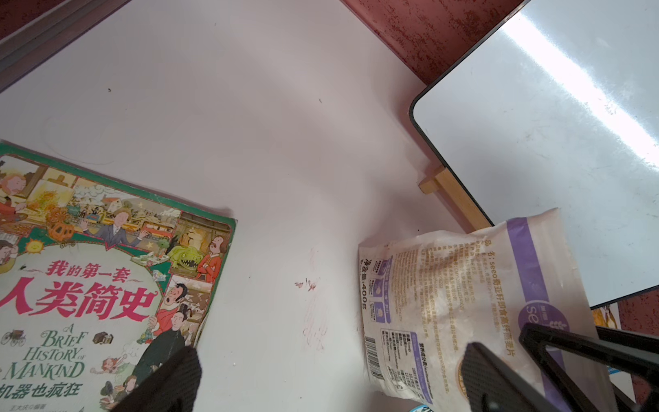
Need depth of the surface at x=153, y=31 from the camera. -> 11.6in.
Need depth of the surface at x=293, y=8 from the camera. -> 16.0in.
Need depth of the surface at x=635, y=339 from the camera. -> 6.6in.
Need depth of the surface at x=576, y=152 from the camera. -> 13.7in.
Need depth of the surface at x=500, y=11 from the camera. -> 16.7in.
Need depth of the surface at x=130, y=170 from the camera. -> 9.9in.
